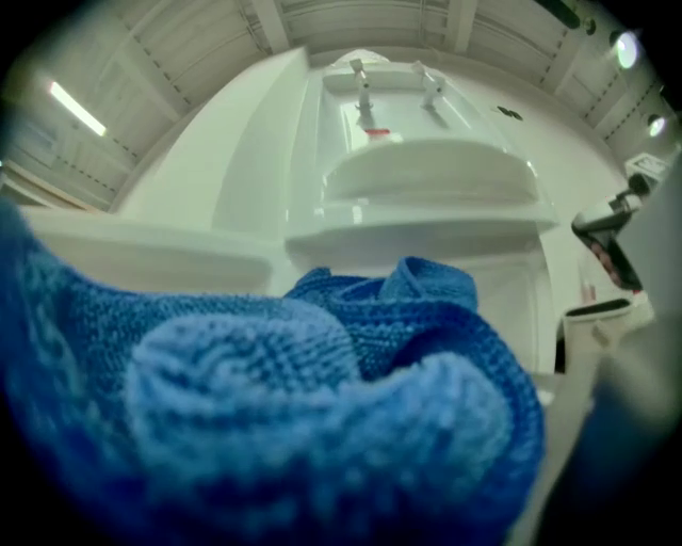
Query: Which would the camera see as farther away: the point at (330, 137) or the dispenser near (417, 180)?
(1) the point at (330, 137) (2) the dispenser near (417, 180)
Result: 1
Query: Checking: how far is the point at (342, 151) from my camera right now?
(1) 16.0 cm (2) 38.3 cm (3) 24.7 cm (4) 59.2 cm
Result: 1
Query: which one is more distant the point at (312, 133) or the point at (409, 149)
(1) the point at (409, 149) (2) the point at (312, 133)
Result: 2
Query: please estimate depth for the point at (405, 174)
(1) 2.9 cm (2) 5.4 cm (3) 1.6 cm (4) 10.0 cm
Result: 4
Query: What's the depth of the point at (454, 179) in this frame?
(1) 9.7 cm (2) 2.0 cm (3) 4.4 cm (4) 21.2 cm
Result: 1
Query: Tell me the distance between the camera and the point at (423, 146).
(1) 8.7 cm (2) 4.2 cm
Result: 1
